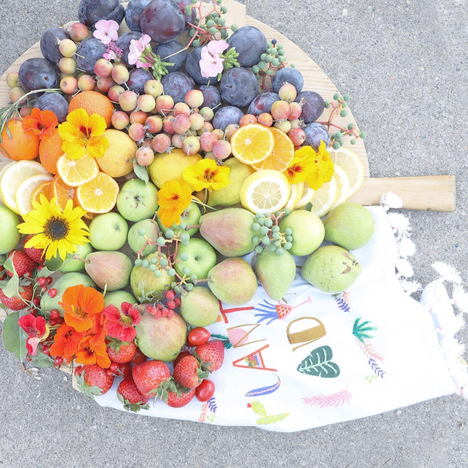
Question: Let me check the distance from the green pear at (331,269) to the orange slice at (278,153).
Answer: They're about 16.7 centimeters apart.

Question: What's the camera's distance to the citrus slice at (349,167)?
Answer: The depth is 72.4 centimeters.

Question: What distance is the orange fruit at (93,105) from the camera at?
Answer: Estimated at 67.5 centimeters.

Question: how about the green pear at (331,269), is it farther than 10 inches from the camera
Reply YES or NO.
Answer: YES

